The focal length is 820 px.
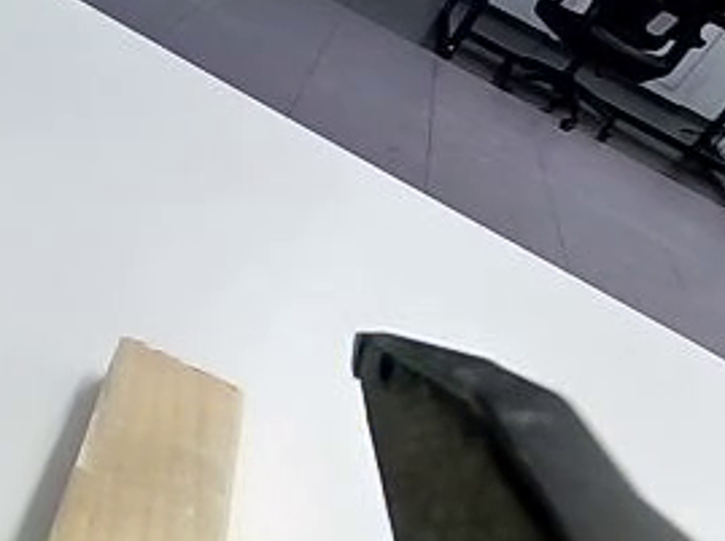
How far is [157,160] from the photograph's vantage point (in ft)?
0.980

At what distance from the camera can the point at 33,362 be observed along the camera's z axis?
0.637ft

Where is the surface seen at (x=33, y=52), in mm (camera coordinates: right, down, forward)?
(-131, -89, 310)

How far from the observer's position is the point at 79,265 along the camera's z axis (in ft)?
0.763

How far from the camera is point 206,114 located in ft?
1.129

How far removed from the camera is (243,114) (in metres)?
0.361

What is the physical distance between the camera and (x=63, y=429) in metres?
0.184

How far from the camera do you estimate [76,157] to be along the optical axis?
0.274m

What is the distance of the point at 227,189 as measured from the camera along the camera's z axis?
30.7 cm

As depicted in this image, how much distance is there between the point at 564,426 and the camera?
76 mm

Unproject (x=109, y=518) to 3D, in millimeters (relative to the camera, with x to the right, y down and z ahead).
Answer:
(-48, 48, 153)
